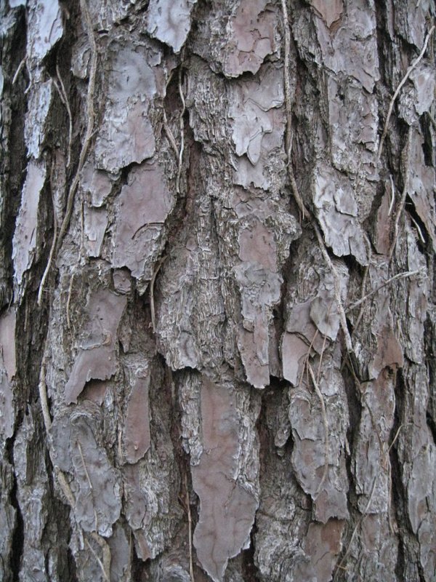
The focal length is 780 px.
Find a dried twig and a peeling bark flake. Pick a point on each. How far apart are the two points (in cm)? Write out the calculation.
Dried twig: at (180, 127), depth ~ 52.6 cm
Peeling bark flake: at (97, 343), depth ~ 52.4 cm
Gap across the image ~ 15.5 cm
Depth gap = 52.6 - 52.4 = 0.2 cm
Distance = sqrt(gap across the image**2 + depth gap**2) = sqrt(15.5**2 + 0.2**2) = 15.5 cm
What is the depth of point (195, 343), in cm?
51.8
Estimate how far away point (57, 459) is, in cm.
52.5
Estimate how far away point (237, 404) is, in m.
0.517
